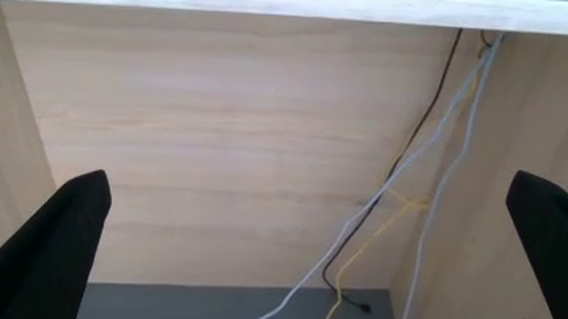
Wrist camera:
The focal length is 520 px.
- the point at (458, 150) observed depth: 953mm
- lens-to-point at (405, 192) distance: 1066mm
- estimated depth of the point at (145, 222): 1129mm
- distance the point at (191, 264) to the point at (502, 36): 809mm
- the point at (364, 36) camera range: 863mm
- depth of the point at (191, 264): 1227mm
